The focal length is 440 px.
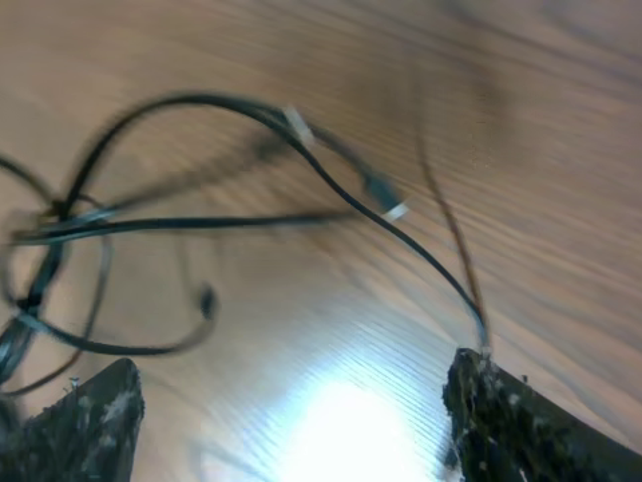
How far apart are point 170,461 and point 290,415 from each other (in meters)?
0.15

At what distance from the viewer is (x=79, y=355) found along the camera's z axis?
0.50 metres

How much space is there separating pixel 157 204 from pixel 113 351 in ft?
0.58

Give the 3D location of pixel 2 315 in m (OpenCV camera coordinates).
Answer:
(-0.466, 0.109, 0.590)

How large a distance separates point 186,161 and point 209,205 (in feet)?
0.20

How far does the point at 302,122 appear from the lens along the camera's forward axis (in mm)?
394

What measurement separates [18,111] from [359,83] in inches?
22.27

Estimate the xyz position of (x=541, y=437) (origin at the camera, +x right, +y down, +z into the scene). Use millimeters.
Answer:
(32, 29, 67)

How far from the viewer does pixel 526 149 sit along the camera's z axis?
312 millimetres

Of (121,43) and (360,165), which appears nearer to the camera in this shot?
(360,165)

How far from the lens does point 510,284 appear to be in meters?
0.31

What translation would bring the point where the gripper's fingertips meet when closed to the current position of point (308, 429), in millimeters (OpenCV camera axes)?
(-2, 122, 266)

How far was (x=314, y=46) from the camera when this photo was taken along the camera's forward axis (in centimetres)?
39.7

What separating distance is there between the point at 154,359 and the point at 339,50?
14.04 inches

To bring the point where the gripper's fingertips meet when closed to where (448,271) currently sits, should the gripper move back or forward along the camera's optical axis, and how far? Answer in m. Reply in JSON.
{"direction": "forward", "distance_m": 0.231}

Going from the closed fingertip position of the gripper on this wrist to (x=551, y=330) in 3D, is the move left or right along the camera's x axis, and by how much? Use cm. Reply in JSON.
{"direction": "right", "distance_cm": 15.7}

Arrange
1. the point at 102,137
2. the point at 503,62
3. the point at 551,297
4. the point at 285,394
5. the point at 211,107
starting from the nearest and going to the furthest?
the point at 551,297, the point at 503,62, the point at 285,394, the point at 211,107, the point at 102,137

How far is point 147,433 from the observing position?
440 mm

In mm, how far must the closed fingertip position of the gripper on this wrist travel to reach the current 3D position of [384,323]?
256

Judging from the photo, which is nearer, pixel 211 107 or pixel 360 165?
pixel 360 165

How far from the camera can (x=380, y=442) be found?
33.4 centimetres

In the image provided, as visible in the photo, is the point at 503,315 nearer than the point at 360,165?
Yes

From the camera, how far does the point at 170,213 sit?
0.46 meters

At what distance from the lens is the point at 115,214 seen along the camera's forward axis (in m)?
0.50

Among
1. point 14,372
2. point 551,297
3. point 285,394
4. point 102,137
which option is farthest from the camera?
point 14,372

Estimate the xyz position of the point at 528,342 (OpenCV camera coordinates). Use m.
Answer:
(0.136, 0.067, 0.298)

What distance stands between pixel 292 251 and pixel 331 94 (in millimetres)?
142
